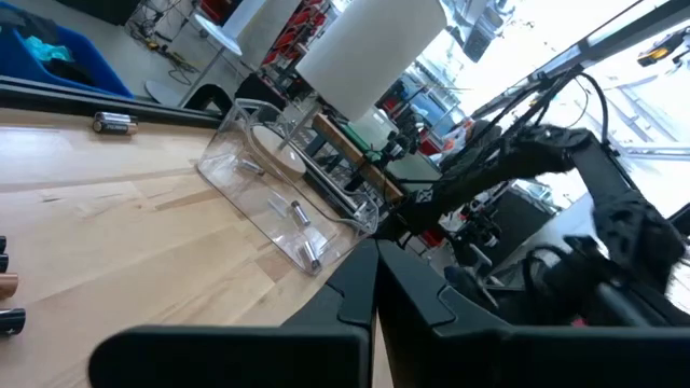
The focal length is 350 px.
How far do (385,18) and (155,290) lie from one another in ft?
1.744

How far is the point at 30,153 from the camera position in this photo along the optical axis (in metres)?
0.292

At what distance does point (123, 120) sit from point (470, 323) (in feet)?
1.480

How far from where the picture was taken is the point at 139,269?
0.938ft

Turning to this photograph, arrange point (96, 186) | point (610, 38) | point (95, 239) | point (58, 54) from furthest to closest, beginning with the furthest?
point (610, 38)
point (58, 54)
point (96, 186)
point (95, 239)

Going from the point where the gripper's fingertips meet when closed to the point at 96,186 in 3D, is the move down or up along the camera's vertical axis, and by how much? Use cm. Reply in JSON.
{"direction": "up", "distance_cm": 2.8}

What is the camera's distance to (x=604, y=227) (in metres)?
0.368

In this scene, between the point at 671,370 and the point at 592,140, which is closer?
the point at 671,370

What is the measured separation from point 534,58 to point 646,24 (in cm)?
186.8

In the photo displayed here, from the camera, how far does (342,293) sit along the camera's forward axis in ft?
0.228

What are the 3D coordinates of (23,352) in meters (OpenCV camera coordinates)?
(-0.180, 0.087, 0.192)

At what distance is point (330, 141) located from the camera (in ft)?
6.532

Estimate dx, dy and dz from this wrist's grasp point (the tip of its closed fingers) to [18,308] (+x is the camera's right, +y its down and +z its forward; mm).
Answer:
(-206, 47, 96)

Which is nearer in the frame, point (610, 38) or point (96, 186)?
point (96, 186)

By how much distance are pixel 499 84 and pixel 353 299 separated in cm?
518.9

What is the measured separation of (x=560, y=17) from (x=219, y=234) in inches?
162.96

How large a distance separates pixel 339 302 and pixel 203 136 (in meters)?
0.557

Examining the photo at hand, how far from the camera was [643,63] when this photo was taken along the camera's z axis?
2828 millimetres

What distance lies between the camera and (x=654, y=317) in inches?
11.57

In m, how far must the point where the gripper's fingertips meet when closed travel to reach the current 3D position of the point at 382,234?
0.676

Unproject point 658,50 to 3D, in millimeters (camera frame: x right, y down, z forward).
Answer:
(2422, -1146, 2698)

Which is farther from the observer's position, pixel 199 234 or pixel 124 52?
pixel 124 52

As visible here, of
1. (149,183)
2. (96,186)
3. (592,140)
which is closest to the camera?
(96,186)

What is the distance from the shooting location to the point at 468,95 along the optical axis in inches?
180.06

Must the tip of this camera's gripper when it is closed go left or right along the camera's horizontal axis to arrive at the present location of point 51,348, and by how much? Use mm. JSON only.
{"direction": "left", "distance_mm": 184}

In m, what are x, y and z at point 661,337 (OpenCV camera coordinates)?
(0.032, 0.014, 0.035)

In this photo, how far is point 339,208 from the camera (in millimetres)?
802
